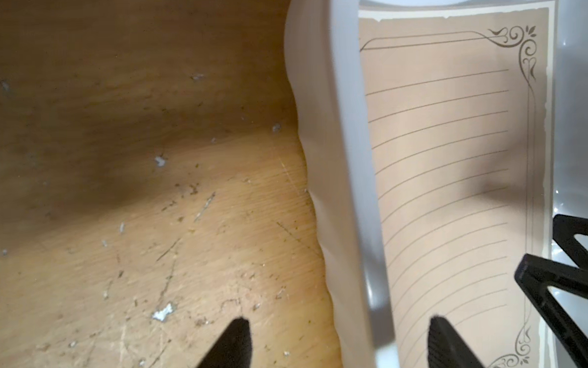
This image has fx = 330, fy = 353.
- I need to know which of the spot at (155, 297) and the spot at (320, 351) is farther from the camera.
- The spot at (320, 351)
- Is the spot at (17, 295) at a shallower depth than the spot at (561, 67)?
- Yes
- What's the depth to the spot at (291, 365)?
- 178 mm
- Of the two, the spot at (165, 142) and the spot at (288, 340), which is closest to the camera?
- The spot at (165, 142)
